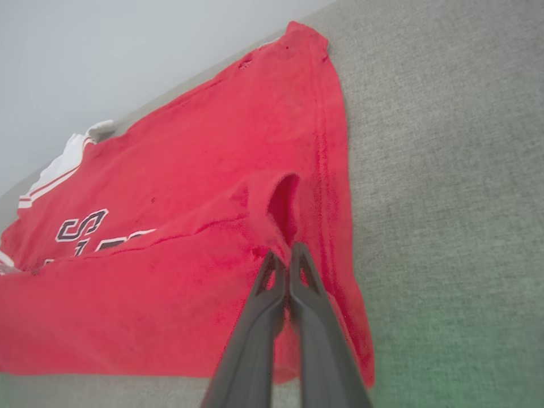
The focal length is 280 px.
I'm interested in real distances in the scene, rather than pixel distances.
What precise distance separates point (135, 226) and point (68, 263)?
0.050 metres

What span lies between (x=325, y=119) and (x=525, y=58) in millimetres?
111

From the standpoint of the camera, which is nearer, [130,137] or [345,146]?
[345,146]

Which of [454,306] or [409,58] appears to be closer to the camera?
[454,306]

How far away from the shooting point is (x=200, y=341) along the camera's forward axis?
0.514 ft

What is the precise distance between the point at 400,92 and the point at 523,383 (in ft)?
0.510

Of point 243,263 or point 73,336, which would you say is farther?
point 73,336

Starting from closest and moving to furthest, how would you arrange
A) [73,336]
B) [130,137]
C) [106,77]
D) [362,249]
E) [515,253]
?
[515,253] < [362,249] < [73,336] < [130,137] < [106,77]

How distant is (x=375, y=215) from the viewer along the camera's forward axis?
0.481 ft

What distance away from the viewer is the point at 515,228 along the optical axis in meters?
0.114

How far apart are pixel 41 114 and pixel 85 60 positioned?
192 millimetres

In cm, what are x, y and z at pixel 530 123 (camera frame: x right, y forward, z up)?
(12.4, 12.6, 3.9)

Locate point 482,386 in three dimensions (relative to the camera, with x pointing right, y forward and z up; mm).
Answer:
(81, 102, -71)

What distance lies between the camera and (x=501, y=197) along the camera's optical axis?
12.0 cm

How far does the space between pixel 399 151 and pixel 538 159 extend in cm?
6.1

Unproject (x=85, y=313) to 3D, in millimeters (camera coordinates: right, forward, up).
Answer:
(-119, 180, -70)

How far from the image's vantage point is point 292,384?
13.8 centimetres

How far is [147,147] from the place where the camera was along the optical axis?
270mm

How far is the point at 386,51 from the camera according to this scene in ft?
0.621

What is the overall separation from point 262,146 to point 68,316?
0.171 metres

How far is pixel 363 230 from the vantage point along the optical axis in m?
0.147

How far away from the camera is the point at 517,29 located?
149mm

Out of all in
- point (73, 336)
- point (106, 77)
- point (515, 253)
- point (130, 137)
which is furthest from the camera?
point (106, 77)
